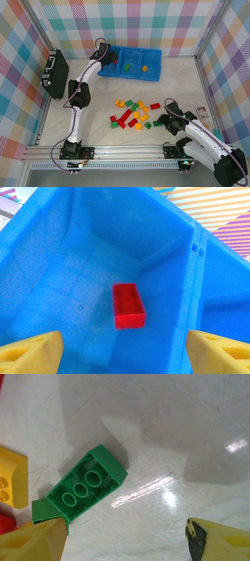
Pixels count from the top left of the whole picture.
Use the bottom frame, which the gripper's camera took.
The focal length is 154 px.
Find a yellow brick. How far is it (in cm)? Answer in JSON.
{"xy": [11, 477], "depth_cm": 14.0}
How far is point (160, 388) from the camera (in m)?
0.095
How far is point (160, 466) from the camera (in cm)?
11.4
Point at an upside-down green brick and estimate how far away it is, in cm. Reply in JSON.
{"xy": [86, 487], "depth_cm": 11.4}
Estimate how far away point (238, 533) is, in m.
0.069
